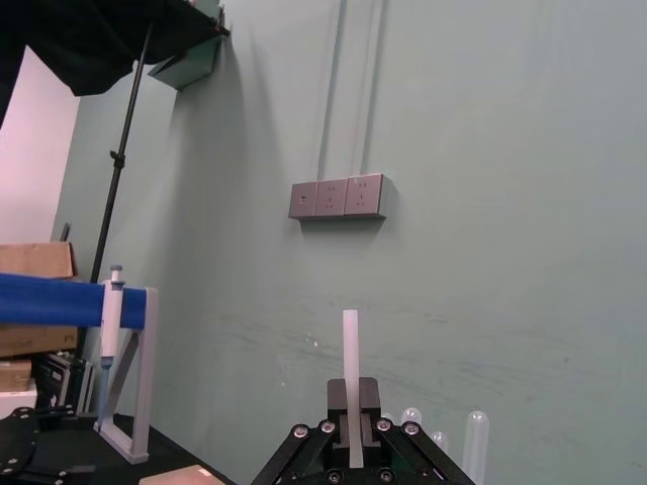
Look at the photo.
[request] Measure point (456, 21) to point (434, 199), straight line. (Unit: inches)
[reply] roughly 15.0 in
[request] What is the depth value of point (271, 408)? (Unit: inches)
[reply] roughly 37.4 in
[request] I'm trying to figure out if point (82, 386) or point (378, 84) is closer to the camera. Which?
[reply] point (378, 84)
[request] What's the camera depth reading for point (219, 66)? (Unit: inches)
[reply] roughly 55.1 in
[request] Where along the depth axis is point (434, 199), counting from the camera? (Unit: inches)
[reply] roughly 30.7 in
[request] What's the depth to point (334, 352)? (Unit: inches)
[reply] roughly 34.0 in
